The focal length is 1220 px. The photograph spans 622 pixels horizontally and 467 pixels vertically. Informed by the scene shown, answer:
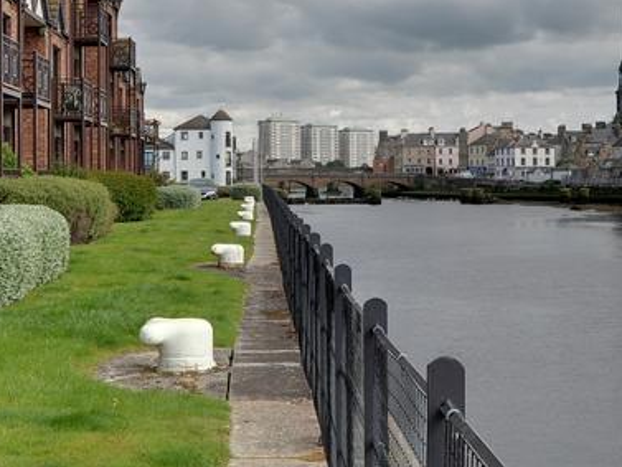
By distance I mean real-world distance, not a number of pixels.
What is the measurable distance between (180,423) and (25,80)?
2708cm

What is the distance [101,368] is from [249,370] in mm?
1333

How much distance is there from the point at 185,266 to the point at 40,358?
35.9 ft

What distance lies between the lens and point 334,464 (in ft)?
23.6

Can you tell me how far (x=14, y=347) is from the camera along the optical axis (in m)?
11.5

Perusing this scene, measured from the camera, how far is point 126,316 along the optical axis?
1382 centimetres

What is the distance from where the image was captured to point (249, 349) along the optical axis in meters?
12.4

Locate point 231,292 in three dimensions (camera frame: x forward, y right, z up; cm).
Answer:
(1769, -115, -85)

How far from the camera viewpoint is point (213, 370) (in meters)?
11.2

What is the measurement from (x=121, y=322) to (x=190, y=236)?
18.4m

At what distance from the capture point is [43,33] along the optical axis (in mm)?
39631

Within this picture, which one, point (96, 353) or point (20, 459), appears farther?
point (96, 353)

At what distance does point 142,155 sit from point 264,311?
62438 mm

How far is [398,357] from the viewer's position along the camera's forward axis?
4553 mm

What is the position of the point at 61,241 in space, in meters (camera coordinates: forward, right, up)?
(19.30, -3.94, -0.13)

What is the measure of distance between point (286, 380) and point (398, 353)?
616 centimetres

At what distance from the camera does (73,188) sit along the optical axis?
25.7 meters

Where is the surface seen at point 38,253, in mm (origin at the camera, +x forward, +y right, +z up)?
(16823, -3753, -268)

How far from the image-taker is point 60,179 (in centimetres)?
2665
